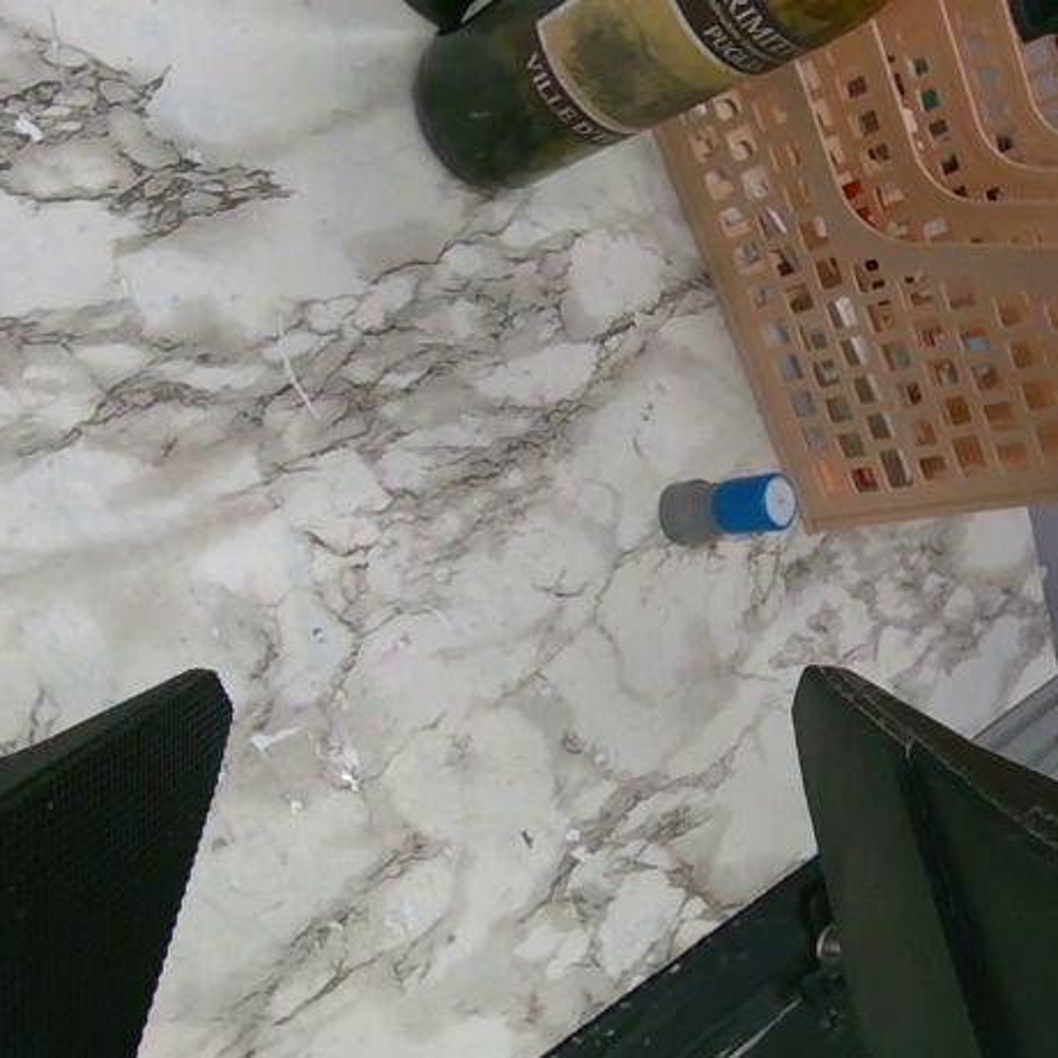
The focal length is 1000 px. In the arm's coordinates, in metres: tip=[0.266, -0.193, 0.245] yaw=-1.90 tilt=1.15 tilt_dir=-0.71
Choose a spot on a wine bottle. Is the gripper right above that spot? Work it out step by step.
Wine bottle: pixel (557, 74)
Where the gripper would land: (87, 700)
Gap right in the picture ≈ 0.122 m
Gap up in the picture ≈ 0.224 m
Picture right, in the arm's axes = (cos(yaw), sin(yaw)) = (cos(-1.90), sin(-1.90)) = (-0.323, -0.946)
Picture up, in the arm's axes = (-sin(yaw), cos(yaw)) = (0.946, -0.323)
Move = gap right · picture right + gap up · picture up = 0.122 · (-0.323, -0.946) + 0.224 · (0.946, -0.323) = (0.172, -0.188) m
New position = tip + move = (0.266, -0.193) + (0.172, -0.188) = (0.438, -0.381) m
Distance to move = √(0.172² + (-0.188)²) = 0.255 m
Lined up (within 0.02 m)? 0.255 ≥ 0.02, so no
